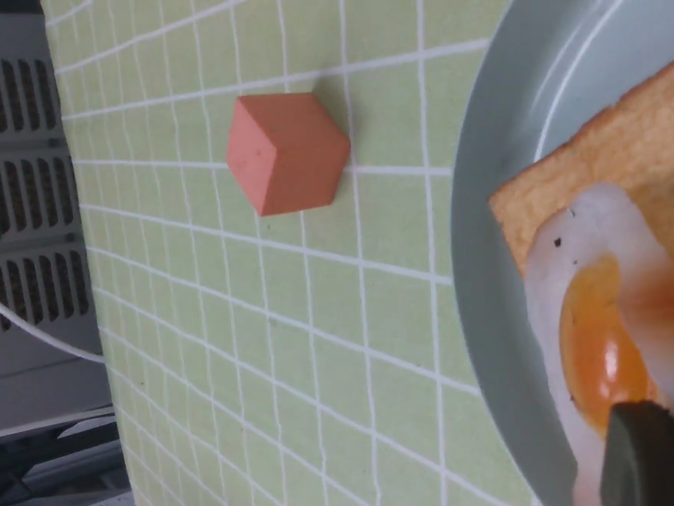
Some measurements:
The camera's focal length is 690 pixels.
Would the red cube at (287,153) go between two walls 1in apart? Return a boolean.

False

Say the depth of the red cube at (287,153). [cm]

27.1

